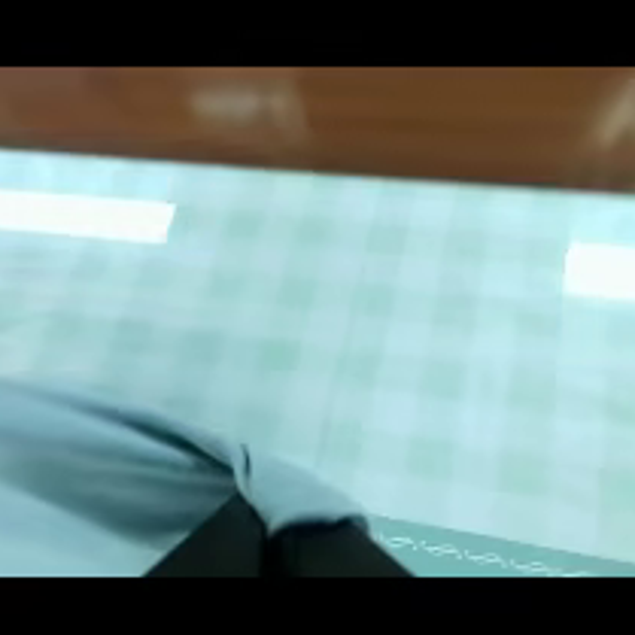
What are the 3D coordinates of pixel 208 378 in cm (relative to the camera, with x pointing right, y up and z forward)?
(-10.9, -6.0, 68.4)

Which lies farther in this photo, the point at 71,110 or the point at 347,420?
the point at 71,110

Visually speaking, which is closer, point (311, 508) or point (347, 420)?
point (311, 508)

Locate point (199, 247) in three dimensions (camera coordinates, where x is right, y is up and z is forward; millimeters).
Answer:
(-132, 78, 772)

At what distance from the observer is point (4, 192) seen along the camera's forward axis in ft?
2.745

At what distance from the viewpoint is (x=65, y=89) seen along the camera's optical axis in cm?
91.3

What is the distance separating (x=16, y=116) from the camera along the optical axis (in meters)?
0.898

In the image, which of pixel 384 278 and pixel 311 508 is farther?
pixel 384 278

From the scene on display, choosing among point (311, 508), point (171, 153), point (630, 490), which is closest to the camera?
point (311, 508)

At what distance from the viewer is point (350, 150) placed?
819 millimetres

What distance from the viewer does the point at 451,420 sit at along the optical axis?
64.1cm

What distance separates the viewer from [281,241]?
0.766 metres

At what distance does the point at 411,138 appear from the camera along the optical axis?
80.5 centimetres

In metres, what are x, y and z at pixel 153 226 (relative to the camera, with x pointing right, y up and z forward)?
(-0.187, 0.104, 0.791)

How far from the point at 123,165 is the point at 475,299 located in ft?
1.462

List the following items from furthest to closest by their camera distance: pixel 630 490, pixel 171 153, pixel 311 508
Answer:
pixel 171 153 > pixel 630 490 > pixel 311 508

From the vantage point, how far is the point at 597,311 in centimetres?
68.6

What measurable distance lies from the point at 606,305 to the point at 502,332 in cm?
10.1

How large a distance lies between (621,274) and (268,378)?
35.6 cm

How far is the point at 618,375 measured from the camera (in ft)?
2.128

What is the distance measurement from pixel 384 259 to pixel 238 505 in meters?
0.593

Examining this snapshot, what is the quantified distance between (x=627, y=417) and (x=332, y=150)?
1.400ft

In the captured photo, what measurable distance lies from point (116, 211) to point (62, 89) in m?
0.229
